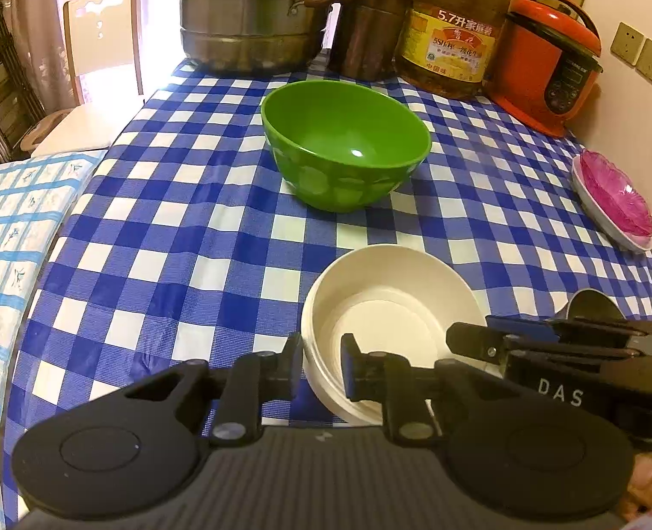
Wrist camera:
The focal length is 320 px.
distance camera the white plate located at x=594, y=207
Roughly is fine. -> 33 centimeters
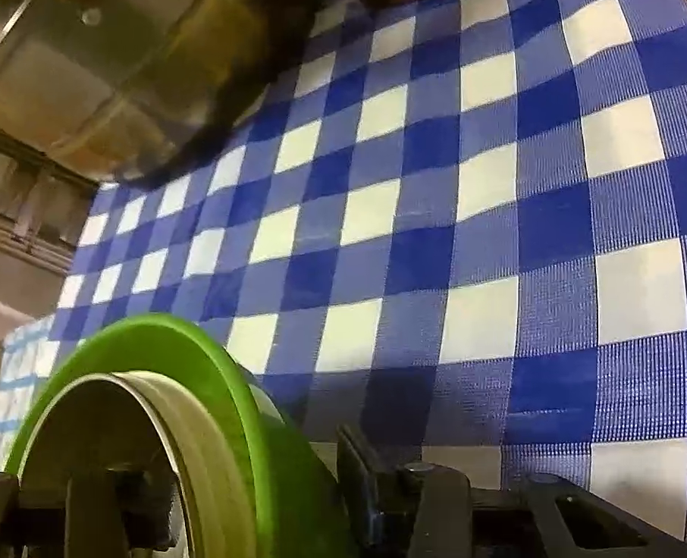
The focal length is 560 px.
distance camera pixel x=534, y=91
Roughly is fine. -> 21 centimeters
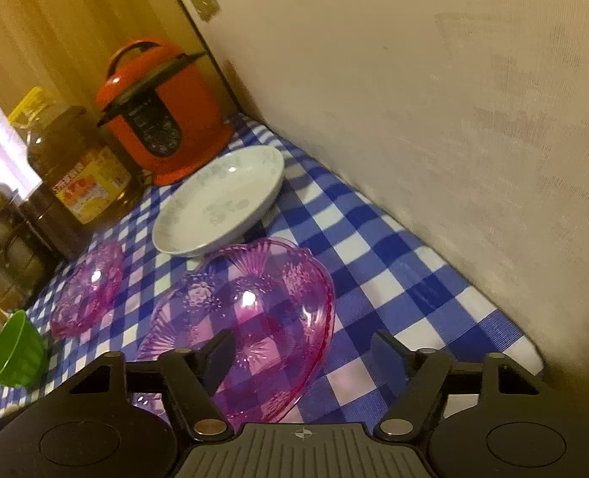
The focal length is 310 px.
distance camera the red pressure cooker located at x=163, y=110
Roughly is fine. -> 49 centimeters
